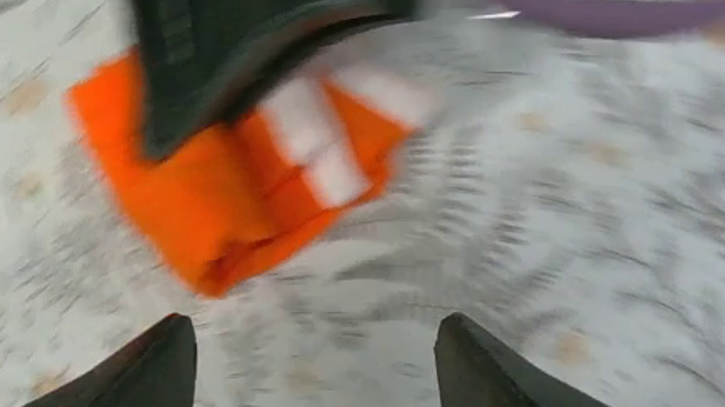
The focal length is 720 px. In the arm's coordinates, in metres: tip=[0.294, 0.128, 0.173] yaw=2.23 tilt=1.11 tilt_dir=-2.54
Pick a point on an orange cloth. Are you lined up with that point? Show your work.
Orange cloth: at (225, 207)
Spot straight below the gripper: (277, 375)
Gap right in the picture ≈ -0.023 m
Gap up in the picture ≈ 0.063 m
Picture right, in the arm's axes = (cos(yaw), sin(yaw)) = (cos(2.23), sin(2.23)) = (-0.612, 0.790)
Picture up, in the arm's axes = (-sin(yaw), cos(yaw)) = (-0.790, -0.612)
Move = gap right × picture right + gap up × picture up = -0.023 × (-0.612, 0.790) + 0.063 × (-0.790, -0.612) = (-0.036, -0.057) m
Goal = tip + move = (0.294, 0.128) + (-0.036, -0.057) = (0.258, 0.071) m
Distance to move = √((-0.036)² + (-0.057)²) = 0.067 m
Lined up (within 0.02 m)? 0.067 ≥ 0.02, so no
